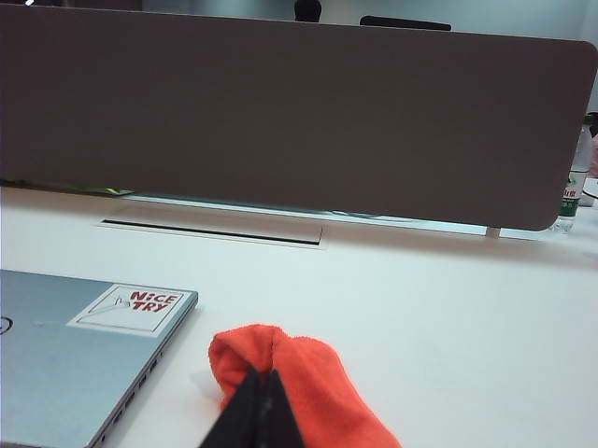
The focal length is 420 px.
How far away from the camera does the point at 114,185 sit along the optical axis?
832mm

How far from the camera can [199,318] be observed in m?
0.466

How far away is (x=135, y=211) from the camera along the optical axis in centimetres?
78.0

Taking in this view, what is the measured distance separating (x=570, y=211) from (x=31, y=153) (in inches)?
41.32

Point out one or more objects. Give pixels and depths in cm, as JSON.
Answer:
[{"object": "white sticker", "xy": [131, 309], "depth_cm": 43.9}, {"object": "plastic bottle", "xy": [572, 191], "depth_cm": 80.9}, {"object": "rag", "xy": [309, 392], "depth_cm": 31.1}]

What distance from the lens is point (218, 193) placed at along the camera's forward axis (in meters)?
0.814

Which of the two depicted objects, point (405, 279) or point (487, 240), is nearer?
point (405, 279)

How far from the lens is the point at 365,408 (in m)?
0.341

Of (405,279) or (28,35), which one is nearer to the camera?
(405,279)

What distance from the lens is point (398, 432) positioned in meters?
0.335

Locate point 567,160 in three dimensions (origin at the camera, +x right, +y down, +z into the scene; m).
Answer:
(0.446, -0.106, 0.724)

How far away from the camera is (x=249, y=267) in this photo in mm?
597

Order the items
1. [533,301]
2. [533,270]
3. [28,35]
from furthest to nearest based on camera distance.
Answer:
[28,35] > [533,270] > [533,301]

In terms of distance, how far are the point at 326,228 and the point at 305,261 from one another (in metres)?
0.159

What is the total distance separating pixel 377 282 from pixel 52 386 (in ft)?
1.286

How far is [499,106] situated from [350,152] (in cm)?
25.3

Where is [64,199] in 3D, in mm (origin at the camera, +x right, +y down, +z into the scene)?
(-456, -45, 814)

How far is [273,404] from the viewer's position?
8.6cm
